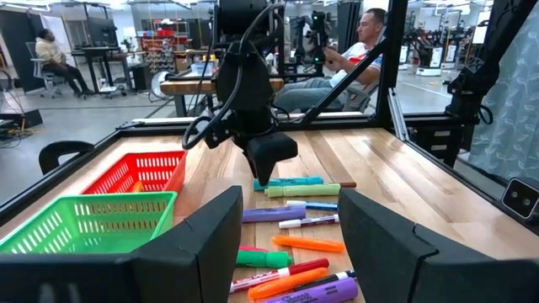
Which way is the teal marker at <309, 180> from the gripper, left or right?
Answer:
Right
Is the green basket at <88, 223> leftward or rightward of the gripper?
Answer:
Left
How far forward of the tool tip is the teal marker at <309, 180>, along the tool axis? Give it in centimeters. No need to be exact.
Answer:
About 33 cm
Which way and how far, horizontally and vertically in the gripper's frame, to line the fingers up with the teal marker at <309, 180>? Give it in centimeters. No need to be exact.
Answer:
5 cm to the right; 15 cm down
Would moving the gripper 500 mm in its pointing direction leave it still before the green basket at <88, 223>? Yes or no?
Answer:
No
